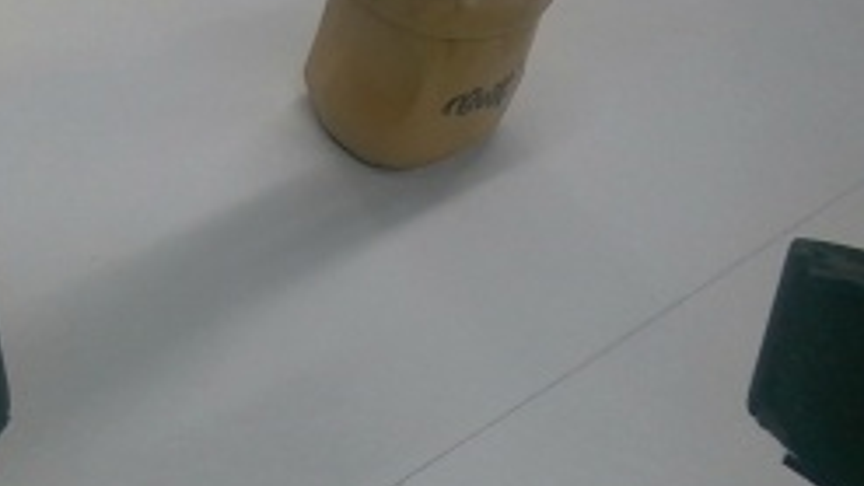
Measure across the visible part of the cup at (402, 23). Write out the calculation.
Physical size ≈ 7.5 cm
Opposite edges: (328, 0), (525, 61)
Size in pixels = √((525 - 328)² + (61 - 0)²) = 206 px
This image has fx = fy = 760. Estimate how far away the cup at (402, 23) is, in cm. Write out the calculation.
Distance from the camera = focal length · physical size / size in pixels = 760 · 7.5 / 206 = 27.7 cm
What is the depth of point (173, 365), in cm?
23.7
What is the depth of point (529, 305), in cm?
27.2
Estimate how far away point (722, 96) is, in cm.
36.3
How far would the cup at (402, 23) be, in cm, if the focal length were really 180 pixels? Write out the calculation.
Distance from the camera = focal length · physical size / size in pixels = 180 · 7.5 / 206 = 6.6 cm
